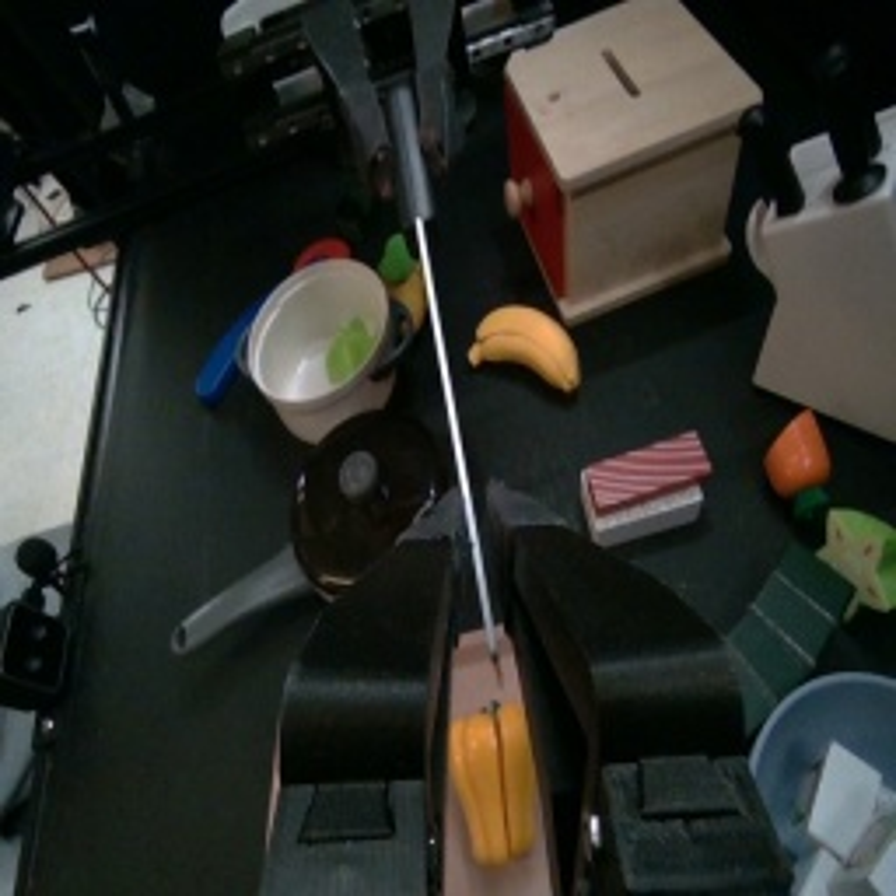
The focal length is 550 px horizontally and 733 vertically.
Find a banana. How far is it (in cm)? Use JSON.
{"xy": [530, 341], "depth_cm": 41.4}
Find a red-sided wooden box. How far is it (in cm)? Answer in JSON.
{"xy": [635, 159], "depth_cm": 36.5}
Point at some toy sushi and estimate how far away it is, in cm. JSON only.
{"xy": [642, 474], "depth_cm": 34.3}
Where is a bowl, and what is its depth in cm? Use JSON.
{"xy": [334, 344], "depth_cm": 44.8}
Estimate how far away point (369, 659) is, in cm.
7.6
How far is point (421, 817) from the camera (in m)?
0.068
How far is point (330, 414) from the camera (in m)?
0.404
